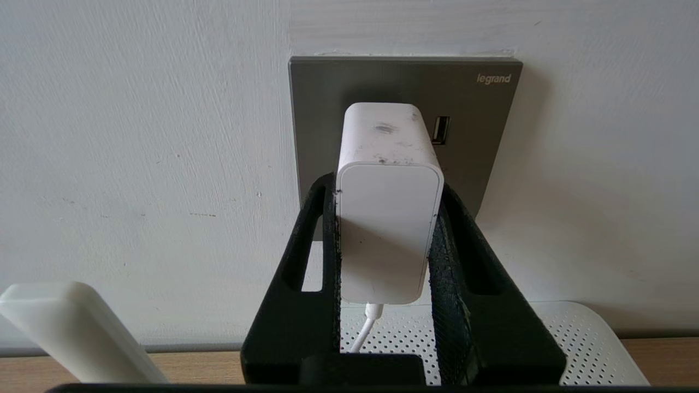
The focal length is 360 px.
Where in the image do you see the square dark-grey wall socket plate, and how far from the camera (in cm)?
(480, 131), 14.4 cm

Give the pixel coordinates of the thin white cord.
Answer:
(365, 328)

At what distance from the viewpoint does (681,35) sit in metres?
0.132

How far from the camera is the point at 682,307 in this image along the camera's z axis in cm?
23.3

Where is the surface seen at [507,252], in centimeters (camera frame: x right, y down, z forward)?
(8.9, 2.8, 19.9)

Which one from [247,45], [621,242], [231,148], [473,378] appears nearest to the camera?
[473,378]

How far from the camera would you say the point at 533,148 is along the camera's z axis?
15.9 cm

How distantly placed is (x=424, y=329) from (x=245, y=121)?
0.496 feet

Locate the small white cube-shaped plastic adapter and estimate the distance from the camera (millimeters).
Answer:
(388,218), 103 millimeters

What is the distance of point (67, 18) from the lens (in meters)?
0.124

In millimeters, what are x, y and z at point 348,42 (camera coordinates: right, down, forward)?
(0, -58, 130)

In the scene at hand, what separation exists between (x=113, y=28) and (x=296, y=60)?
0.215ft

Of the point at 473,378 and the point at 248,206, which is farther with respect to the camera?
the point at 248,206

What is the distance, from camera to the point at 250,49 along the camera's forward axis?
0.431 ft

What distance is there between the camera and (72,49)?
0.130 m

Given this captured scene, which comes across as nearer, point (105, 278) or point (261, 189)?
point (261, 189)

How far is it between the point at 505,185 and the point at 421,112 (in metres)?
0.064

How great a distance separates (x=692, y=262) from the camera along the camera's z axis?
20.8 cm

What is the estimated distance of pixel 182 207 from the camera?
0.175m

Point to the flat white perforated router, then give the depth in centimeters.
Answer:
(573, 338), 20.1 centimeters

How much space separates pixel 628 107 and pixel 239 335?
0.251m
